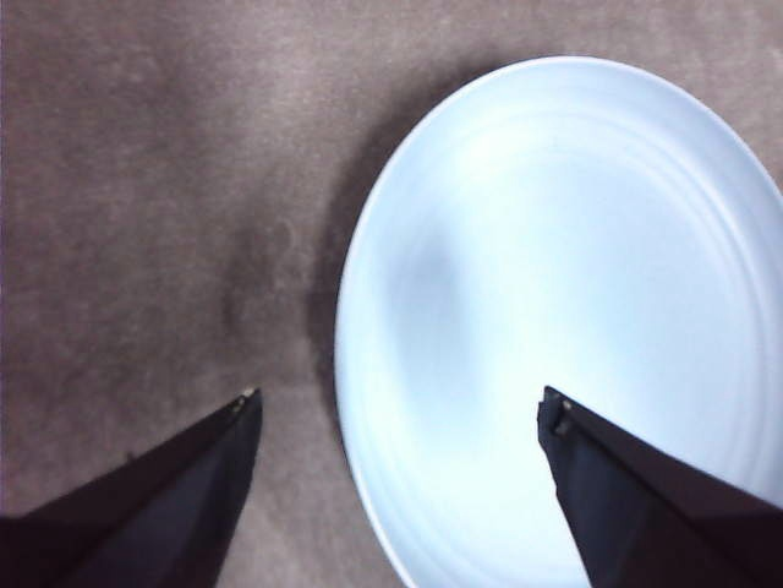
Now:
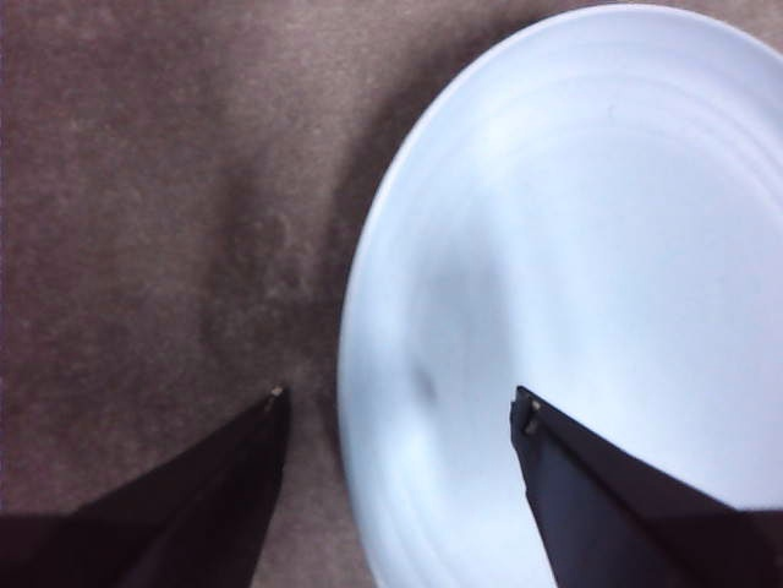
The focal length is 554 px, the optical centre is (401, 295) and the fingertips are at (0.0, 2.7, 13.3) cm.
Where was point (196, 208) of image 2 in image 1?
[220, 216]
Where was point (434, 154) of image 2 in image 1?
[411, 174]
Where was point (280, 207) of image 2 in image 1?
[287, 216]
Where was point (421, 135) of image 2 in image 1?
[400, 159]
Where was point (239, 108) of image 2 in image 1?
[255, 136]
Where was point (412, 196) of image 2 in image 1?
[394, 208]
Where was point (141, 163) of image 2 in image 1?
[177, 180]
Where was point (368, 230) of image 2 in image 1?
[358, 236]
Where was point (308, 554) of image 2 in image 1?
[309, 498]
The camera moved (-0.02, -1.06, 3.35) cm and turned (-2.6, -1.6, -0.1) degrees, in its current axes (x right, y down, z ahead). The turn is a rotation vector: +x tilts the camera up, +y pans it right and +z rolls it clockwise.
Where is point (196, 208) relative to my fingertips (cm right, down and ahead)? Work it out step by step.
In image 1: (220, 216)
Lens distortion: small
With the camera's turn undone = (220, 216) rotated by (2.6, 1.6, 0.1) degrees = (236, 191)
Parallax in x = 236 - 196 = 40 px
Pixels from centre = 236 - 401 = -165 px
Depth = (focal length * move right - pixels from centre * move ahead) / parallax = (554 * (-0.02) - (-165) * 3.35) / 40 = (-11.08 - (-552.75)) / 40 = 541.67 / 40 = 13.5 cm
Right of the camera = (x - centre x) * depth / focal length = (196 - 401) * 13.5 / 554 = -5.0 cm
Down from the camera = (y - centre y) * depth / focal length = (208 - 295) * 13.5 / 554 = -2.1 cm
Offset = (right, down, depth) - fingertips = (-5.0, -2.1, 13.5) - (0.0, 2.7, 13.3) = (-5.0, -4.8, 0.2) cm
Between the fingers? no
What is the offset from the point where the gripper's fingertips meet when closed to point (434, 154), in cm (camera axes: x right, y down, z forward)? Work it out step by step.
In image 1: (411, 174)
Lens distortion: small
With the camera's turn undone = (411, 174) rotated by (2.6, 1.6, 0.1) degrees = (427, 147)
Parallax in x = 427 - 434 = -7 px, too small to triangulate
Depth ~ 14.9 cm
Right of the camera = (x - centre x) * depth / focal length = (434 - 401) * 14.9 / 554 = 0.9 cm
Down from the camera = (y - centre y) * depth / focal length = (154 - 295) * 14.9 / 554 = -3.8 cm
Offset = (right, down, depth) - fingertips = (0.9, -3.8, 14.9) - (0.0, 2.7, 13.3) = (0.9, -6.5, 1.6) cm
Between the fingers? no
